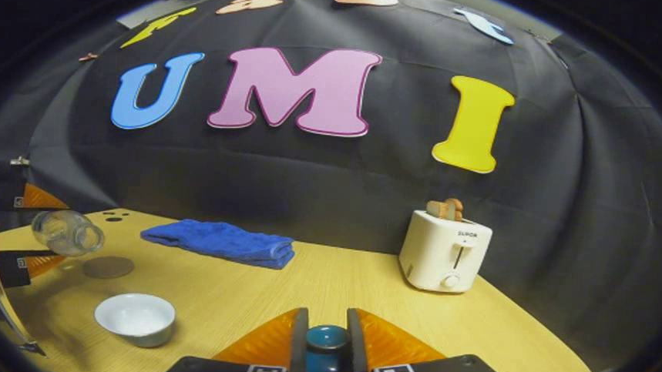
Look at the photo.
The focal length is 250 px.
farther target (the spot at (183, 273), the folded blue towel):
folded blue towel
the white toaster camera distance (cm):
38
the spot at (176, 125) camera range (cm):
61
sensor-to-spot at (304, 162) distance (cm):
62
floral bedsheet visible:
0
